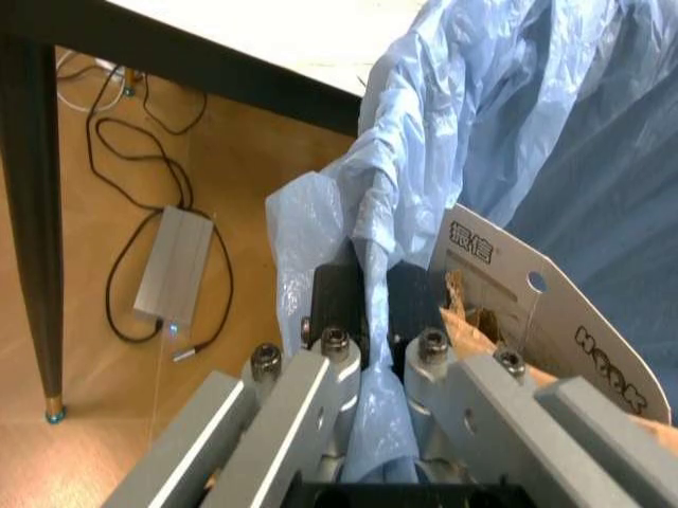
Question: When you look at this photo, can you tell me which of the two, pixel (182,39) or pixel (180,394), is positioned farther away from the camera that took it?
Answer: pixel (180,394)

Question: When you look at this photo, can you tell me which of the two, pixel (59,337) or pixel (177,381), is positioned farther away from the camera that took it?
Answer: pixel (177,381)

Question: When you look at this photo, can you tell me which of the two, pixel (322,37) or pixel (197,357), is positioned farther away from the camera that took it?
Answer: pixel (197,357)

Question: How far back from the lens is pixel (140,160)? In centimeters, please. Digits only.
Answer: 99.8

